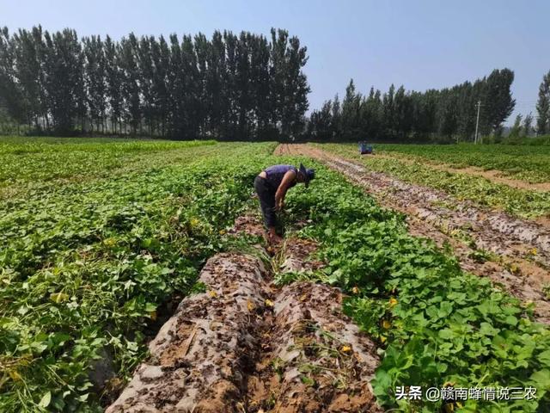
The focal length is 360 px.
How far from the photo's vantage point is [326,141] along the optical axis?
66.6 meters

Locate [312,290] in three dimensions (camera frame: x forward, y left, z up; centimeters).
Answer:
(468, -49, -109)

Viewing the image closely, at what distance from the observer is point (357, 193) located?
10086mm

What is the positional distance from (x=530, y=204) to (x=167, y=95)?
68620 millimetres

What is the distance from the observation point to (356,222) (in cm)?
661

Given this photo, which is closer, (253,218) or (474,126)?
(253,218)

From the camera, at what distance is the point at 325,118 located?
229ft

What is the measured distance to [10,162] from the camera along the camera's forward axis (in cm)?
1543

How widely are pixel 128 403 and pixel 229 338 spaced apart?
1161mm

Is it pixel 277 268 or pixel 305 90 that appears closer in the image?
pixel 277 268

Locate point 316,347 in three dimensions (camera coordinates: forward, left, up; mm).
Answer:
(3500, -406, -1367)

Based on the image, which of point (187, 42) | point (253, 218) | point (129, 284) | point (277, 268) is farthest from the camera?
point (187, 42)

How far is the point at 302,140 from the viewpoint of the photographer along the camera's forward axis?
6769 centimetres

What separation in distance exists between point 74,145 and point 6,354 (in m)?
31.0

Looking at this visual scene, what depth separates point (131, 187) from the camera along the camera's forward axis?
9.19m

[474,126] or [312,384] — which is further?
[474,126]

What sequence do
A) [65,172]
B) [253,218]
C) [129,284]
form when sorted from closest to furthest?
1. [129,284]
2. [253,218]
3. [65,172]

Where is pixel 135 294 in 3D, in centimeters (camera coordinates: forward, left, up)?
(413, 160, -101)

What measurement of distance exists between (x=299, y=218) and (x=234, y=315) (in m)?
4.22

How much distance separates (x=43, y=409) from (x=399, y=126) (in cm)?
7327

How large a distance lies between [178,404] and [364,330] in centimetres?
196

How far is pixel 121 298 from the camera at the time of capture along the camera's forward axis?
4027 mm

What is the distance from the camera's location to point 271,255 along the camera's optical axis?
680 cm
